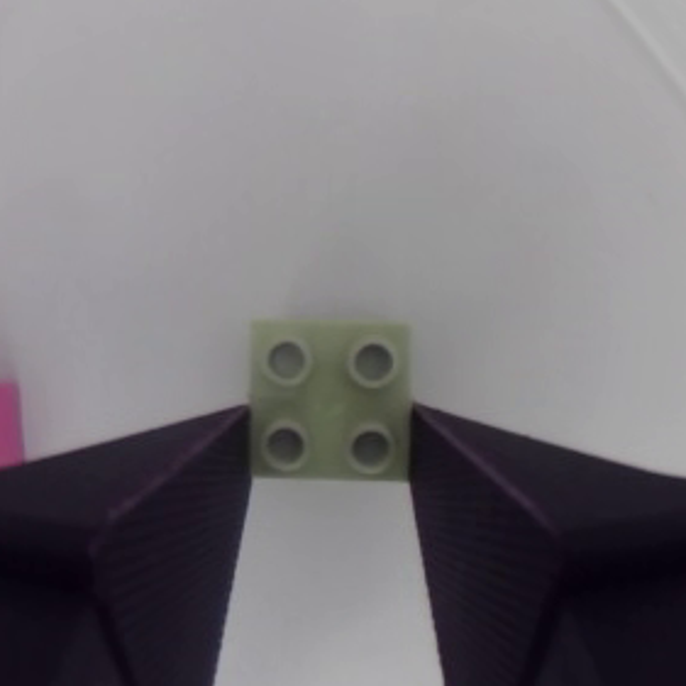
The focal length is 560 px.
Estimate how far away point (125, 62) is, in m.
0.14
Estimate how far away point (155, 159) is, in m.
0.14
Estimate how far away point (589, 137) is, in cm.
12.9
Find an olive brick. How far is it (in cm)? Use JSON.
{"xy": [333, 389], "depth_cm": 9.7}
